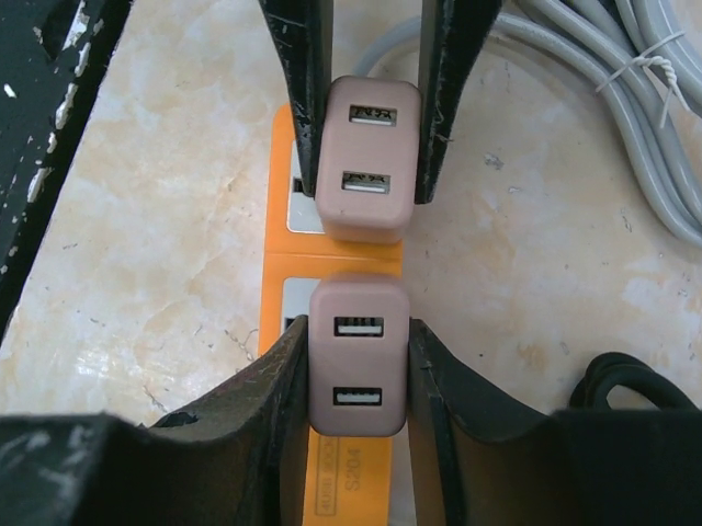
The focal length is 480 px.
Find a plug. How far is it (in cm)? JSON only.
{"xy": [358, 307], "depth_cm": 12.0}
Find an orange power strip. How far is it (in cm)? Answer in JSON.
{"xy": [348, 476], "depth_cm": 16.4}
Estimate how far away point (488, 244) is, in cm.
20.2
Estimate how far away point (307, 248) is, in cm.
16.5
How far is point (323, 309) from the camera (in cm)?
12.0
